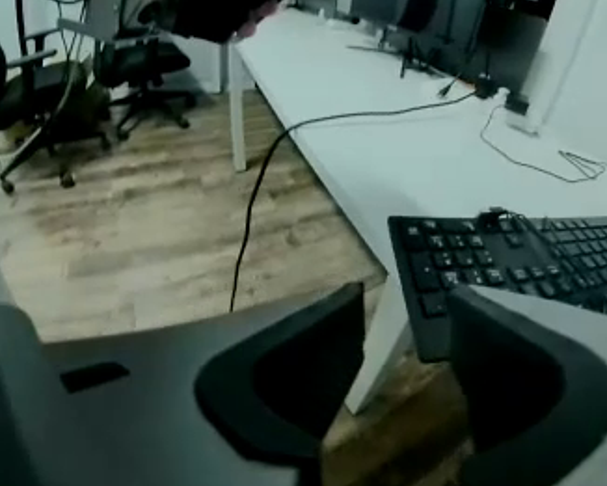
The z-distance from the camera to pixel (202, 256) is 4 feet.
Seen from the camera, pixel (231, 112) lies further off than pixel (332, 159) by about 3 feet.
Checking the keyboard at (552, 254) against pixel (300, 8), the one with less depth is the keyboard at (552, 254).
The image puts pixel (304, 4) at a depth of 5 feet.
